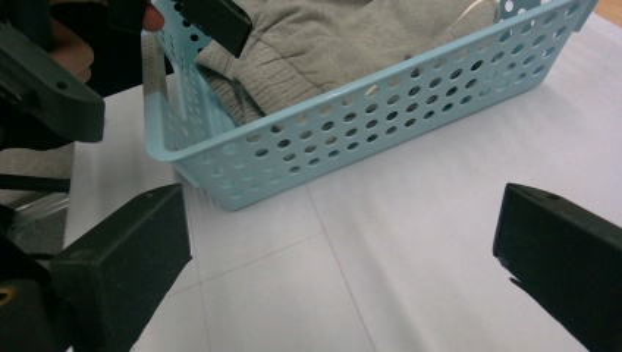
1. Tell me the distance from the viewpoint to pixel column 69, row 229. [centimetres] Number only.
26
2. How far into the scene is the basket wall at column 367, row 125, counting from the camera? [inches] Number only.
9
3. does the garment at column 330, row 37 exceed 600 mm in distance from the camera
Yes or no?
No
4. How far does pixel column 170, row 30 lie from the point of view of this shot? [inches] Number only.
12
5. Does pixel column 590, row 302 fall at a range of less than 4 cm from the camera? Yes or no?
No
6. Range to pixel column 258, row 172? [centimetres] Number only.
21
